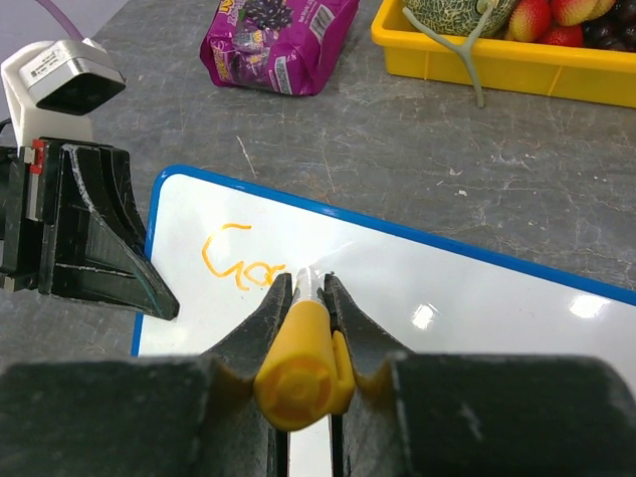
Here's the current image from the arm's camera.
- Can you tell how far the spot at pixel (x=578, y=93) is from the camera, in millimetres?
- 385 millimetres
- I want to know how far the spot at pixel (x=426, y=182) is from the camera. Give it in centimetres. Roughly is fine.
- 38 centimetres
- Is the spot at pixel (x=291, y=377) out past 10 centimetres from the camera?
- No
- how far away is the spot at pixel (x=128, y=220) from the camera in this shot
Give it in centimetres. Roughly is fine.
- 27 centimetres
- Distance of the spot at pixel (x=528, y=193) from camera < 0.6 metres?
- Yes
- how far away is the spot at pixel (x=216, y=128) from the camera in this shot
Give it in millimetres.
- 467 millimetres
